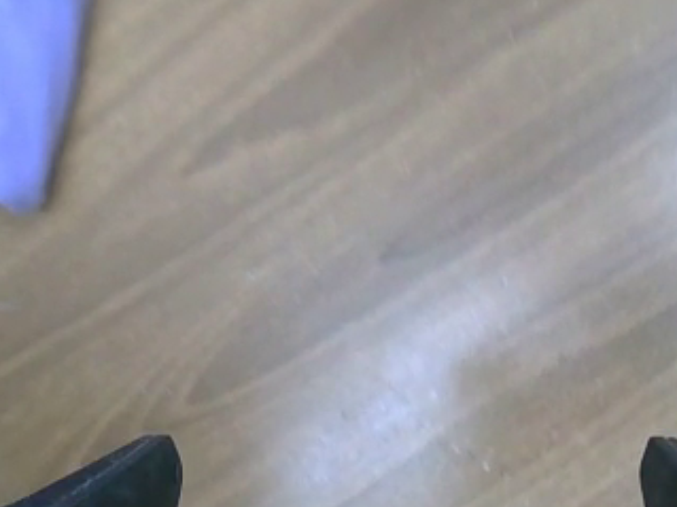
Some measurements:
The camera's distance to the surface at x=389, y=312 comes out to 31.3cm.
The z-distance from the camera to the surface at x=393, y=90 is 31.9cm.
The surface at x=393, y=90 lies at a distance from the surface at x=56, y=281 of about 15.7cm.
